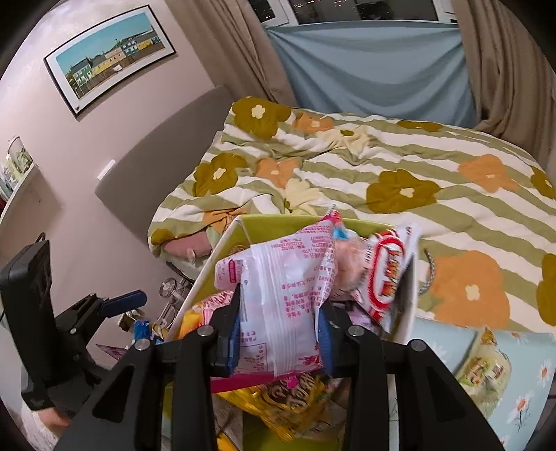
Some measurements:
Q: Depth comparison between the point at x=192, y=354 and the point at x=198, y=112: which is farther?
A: The point at x=198, y=112 is farther.
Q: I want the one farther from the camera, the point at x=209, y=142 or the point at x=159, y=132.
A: The point at x=209, y=142 is the more distant one.
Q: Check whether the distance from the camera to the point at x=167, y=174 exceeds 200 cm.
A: no
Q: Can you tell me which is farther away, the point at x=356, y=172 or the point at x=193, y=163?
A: That's the point at x=193, y=163.
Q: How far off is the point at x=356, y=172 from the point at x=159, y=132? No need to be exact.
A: approx 99 cm
